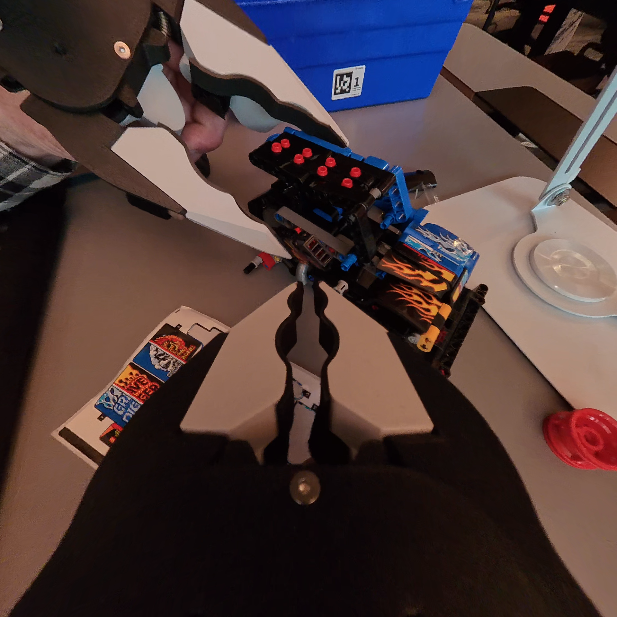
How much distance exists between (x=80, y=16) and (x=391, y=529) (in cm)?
20.3

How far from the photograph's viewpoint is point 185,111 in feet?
0.567

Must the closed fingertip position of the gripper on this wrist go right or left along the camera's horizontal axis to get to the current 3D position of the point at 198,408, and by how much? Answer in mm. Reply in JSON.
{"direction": "left", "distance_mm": 29}

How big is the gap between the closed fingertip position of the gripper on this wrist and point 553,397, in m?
0.177

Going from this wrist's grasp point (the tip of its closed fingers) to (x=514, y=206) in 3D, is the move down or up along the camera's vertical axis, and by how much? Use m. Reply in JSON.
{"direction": "up", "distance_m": 0.086}

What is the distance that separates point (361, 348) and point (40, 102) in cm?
17.0

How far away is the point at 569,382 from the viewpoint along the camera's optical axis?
172 millimetres

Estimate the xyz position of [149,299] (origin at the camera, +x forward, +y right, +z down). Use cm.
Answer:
(20.3, -12.4, -0.7)

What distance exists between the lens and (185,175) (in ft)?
0.437

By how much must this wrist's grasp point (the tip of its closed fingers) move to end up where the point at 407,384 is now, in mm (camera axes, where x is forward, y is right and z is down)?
(-77, 28, 37)

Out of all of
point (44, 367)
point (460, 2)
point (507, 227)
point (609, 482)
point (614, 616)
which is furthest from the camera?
point (460, 2)

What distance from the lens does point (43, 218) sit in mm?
223

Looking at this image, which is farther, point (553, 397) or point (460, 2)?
point (460, 2)

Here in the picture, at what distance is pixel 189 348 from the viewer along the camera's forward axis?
7.19 inches

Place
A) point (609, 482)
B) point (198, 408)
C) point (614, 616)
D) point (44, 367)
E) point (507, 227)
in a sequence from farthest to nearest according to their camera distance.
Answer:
point (507, 227)
point (44, 367)
point (609, 482)
point (614, 616)
point (198, 408)

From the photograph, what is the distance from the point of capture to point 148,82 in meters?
0.134

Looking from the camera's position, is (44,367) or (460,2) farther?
(460,2)

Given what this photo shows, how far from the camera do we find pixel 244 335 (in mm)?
93

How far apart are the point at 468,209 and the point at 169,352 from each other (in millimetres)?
293

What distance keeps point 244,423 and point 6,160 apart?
255mm

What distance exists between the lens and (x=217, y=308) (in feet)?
0.656

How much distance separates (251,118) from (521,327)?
0.242 meters

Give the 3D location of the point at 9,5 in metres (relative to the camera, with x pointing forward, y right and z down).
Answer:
(0.101, -0.116, -0.118)

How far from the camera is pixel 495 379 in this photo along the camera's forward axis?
17.5cm

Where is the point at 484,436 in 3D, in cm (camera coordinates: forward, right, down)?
(6.2, 4.2, 3.1)

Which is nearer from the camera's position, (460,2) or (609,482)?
(609,482)

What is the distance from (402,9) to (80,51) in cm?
32.3
